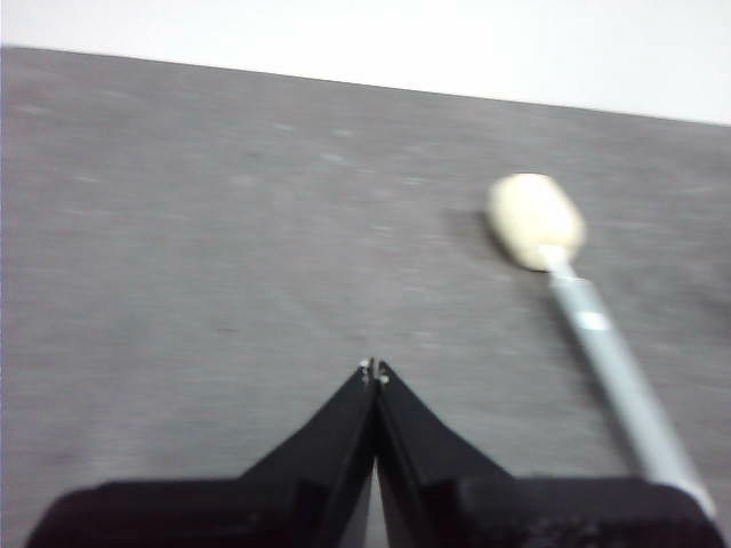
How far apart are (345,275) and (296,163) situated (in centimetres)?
17.4

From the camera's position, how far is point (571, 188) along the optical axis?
1.760 ft

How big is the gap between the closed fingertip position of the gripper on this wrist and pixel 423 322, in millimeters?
190

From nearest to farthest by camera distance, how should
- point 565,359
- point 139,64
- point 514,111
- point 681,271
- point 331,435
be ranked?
1. point 331,435
2. point 565,359
3. point 681,271
4. point 139,64
5. point 514,111

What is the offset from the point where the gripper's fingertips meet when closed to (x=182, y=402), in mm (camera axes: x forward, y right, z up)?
(112, -90, -33)

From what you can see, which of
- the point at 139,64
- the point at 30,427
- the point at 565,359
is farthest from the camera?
the point at 139,64

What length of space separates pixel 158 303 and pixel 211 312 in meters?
0.03

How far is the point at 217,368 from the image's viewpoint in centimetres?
26.5

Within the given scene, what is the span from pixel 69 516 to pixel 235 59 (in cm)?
71.1

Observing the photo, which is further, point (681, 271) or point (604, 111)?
point (604, 111)

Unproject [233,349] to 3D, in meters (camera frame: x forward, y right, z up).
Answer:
(0.277, -0.075, -0.040)

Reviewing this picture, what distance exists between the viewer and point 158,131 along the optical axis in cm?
48.9

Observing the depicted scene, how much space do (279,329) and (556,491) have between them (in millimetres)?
250

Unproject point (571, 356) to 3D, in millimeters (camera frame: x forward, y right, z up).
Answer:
(318, 121, -50)

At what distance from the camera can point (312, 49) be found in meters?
0.68

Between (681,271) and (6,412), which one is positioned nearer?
(6,412)

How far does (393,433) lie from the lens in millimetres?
95

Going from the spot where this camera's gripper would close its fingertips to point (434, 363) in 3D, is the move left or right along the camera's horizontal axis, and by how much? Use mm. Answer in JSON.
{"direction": "right", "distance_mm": 34}

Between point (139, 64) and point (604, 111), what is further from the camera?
point (604, 111)

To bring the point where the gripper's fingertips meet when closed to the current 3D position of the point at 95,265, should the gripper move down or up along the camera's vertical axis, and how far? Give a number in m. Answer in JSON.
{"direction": "up", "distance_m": 0.033}

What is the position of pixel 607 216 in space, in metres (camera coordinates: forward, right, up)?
(0.495, 0.221, 0.056)

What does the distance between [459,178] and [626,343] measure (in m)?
0.24

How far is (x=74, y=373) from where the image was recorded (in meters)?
0.25

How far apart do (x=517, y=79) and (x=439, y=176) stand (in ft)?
1.10

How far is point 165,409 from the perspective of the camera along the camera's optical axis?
24.0cm

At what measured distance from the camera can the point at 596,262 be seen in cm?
42.1

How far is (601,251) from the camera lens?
1.435 ft
